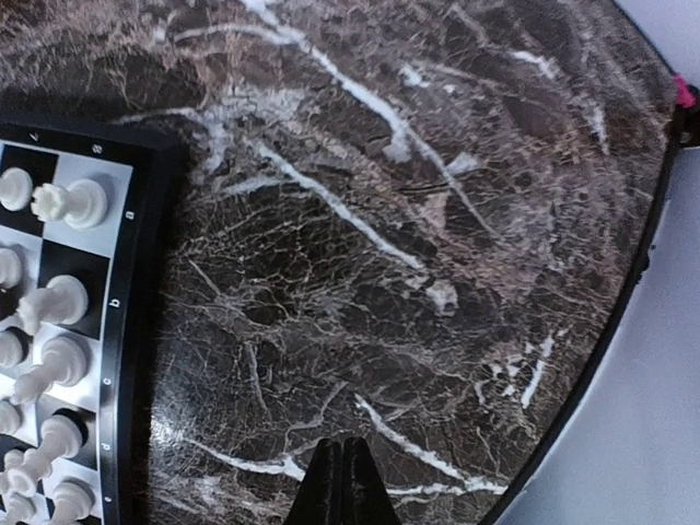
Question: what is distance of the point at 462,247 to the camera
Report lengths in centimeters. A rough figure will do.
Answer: 15 cm

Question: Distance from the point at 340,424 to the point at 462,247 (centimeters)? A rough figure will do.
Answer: 9 cm

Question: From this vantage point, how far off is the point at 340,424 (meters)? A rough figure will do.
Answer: 0.15 m

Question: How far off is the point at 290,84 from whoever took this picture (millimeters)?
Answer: 134 mm

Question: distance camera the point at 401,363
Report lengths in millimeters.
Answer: 154 mm

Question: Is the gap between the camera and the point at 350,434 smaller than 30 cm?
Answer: yes

